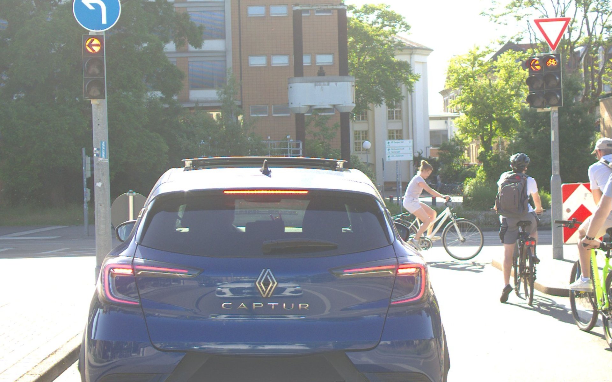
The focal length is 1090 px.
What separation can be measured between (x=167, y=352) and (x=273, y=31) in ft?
248

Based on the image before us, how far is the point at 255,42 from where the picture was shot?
7946 centimetres

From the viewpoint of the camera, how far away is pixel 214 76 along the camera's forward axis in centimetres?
7959

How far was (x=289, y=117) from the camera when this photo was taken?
79.5 m

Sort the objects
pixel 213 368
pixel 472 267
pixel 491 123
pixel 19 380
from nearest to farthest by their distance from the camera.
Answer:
1. pixel 213 368
2. pixel 19 380
3. pixel 472 267
4. pixel 491 123

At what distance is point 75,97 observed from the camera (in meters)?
52.5

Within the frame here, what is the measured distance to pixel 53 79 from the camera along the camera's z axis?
2003 inches

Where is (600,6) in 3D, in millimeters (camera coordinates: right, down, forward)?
(17788, -10781, 65583)

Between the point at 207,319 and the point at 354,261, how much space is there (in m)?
0.71

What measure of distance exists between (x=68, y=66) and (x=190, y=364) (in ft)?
157

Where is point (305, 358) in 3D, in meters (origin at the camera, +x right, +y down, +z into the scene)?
(0.01, 0.75, 4.83)

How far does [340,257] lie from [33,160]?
1915 inches

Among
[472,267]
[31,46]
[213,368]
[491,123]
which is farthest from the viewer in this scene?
[491,123]

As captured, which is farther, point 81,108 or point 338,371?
point 81,108

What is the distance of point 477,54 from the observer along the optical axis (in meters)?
78.9

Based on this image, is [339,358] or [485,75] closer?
[339,358]

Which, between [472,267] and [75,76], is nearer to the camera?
[472,267]

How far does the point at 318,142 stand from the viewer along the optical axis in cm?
6379

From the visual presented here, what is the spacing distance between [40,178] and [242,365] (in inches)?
1905

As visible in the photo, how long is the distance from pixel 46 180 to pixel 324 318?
48.6 meters

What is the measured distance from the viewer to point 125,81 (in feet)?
174

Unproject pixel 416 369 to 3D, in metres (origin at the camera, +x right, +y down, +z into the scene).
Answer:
(0.51, 0.82, 4.91)

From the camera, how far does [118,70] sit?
53308mm
